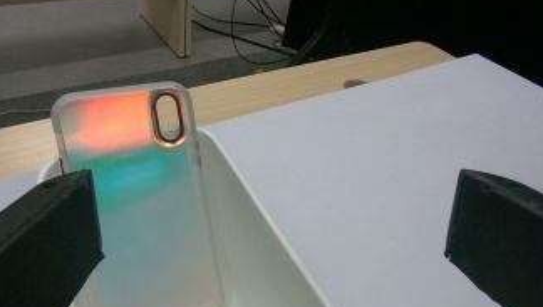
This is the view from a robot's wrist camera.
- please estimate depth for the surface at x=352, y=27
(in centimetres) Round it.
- Roughly 150 centimetres
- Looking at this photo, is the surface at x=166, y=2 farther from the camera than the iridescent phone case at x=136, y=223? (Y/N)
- Y
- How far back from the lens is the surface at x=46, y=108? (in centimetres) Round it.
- Roughly 133 centimetres
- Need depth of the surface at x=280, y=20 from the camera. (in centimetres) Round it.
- Roughly 168 centimetres
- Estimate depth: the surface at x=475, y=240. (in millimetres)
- Roughly 89 millimetres
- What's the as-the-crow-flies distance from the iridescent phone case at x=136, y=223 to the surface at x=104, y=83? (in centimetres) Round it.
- Roughly 149 centimetres
